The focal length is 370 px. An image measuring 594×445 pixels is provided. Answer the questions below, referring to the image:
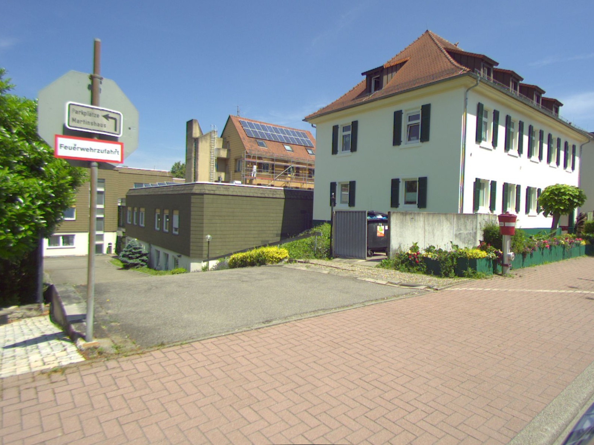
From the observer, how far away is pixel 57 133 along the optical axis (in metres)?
3.60

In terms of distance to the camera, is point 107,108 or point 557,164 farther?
point 557,164

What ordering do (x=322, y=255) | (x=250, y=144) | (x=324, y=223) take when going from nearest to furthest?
(x=322, y=255) < (x=324, y=223) < (x=250, y=144)

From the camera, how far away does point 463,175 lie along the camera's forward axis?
675 inches

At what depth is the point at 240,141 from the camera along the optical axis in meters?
45.7

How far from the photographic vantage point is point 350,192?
22861 mm

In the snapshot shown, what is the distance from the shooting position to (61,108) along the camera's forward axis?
362 cm

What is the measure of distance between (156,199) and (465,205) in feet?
73.1

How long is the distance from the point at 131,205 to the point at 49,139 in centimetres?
3462

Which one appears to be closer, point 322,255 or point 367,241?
point 367,241

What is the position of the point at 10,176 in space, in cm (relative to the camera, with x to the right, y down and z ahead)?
(-523, -81, 696)

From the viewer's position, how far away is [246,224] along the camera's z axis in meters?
24.7

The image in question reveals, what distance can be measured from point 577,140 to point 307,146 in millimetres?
32591

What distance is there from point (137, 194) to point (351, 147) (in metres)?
20.8

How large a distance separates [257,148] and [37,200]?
3904 cm

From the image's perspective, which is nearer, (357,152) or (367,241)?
(367,241)

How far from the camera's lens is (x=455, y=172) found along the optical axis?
681 inches

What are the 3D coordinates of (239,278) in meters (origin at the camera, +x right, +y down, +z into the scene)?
(-1.26, 1.18, 8.14)

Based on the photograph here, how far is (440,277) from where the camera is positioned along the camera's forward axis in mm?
8143

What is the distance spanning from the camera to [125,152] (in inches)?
158

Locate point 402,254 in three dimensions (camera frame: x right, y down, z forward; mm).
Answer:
(2778, 811, 9574)

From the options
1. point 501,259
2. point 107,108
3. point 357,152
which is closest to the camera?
point 107,108

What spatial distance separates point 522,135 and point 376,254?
48.7 ft
